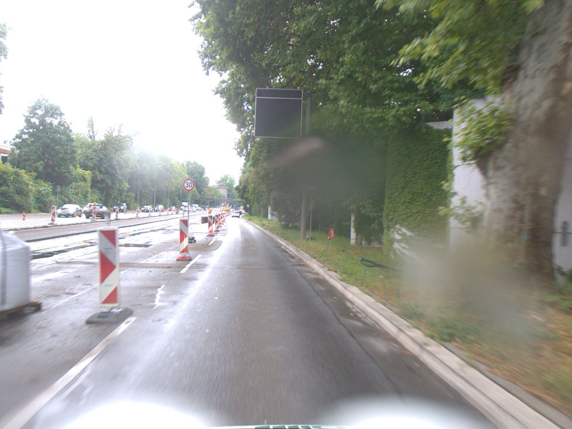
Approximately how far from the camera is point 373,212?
74.0 ft

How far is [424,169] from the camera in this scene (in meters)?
17.8

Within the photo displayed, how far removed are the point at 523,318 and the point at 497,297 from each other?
115 cm

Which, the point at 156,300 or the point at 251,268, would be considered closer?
the point at 156,300

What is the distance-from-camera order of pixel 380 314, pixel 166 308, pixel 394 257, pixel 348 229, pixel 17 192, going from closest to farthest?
pixel 380 314 < pixel 166 308 < pixel 394 257 < pixel 348 229 < pixel 17 192

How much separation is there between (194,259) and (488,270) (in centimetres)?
1123

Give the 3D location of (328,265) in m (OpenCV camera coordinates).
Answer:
(1.12, 1.29, 15.22)

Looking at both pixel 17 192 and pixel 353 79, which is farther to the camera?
pixel 17 192

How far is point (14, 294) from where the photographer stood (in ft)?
25.9

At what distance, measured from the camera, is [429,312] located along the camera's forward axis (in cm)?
784

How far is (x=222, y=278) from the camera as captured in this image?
1333 centimetres

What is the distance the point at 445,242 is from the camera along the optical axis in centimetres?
1737

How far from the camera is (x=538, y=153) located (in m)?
8.76

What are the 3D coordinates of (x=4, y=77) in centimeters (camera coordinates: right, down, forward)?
(-2118, -984, 4275)

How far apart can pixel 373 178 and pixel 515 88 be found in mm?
13785

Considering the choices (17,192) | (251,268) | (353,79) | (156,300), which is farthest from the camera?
(17,192)

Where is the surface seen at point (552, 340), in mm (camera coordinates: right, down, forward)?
(2767, 1246, 6069)

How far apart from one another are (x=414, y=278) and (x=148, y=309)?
544 centimetres

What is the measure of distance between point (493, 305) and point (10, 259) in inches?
258

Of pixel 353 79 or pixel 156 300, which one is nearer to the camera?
pixel 156 300

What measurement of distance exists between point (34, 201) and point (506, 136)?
6806 cm

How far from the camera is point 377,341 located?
23.1ft

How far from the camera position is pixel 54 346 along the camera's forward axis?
249 inches
